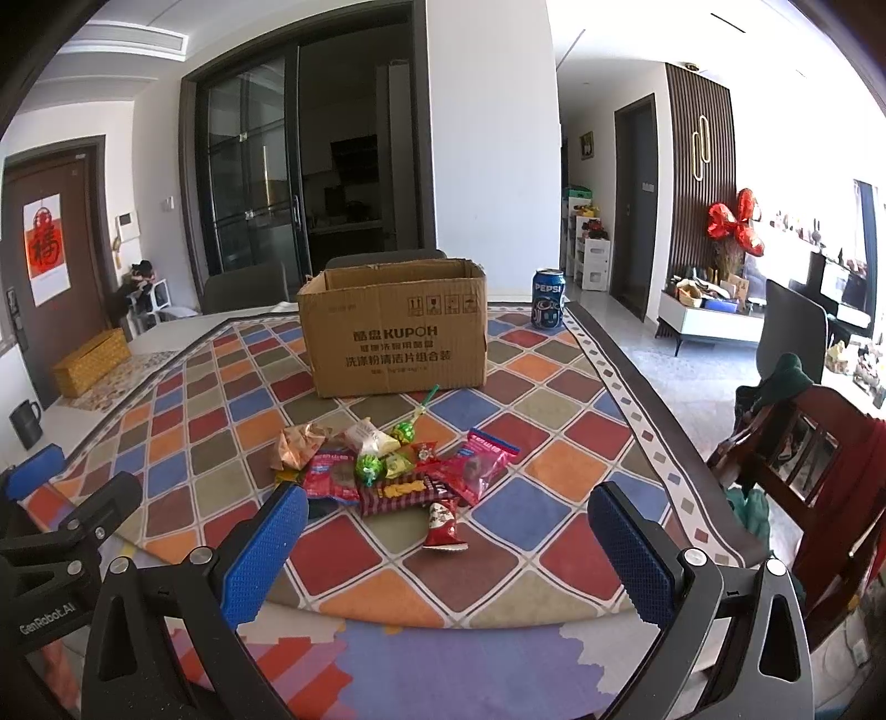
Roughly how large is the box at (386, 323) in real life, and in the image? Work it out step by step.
True size ≈ 22.9 cm
Edge pixels: (301, 329), (486, 318)
Size in pixels = √((486 − 301)² + (329 − 318)²) = 185 px
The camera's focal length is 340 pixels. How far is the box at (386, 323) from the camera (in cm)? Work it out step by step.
Distance from the camera = focal length × true size ÷ size in pixels = 340 × 22.9 ÷ 185 = 42.1 cm
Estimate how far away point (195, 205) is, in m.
1.47
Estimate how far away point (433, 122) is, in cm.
122.0
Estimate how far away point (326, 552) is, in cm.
24.5
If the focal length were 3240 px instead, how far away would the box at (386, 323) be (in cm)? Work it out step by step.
Distance from the camera = focal length × true size ÷ size in pixels = 3240 × 22.9 ÷ 185 = 401.1 cm
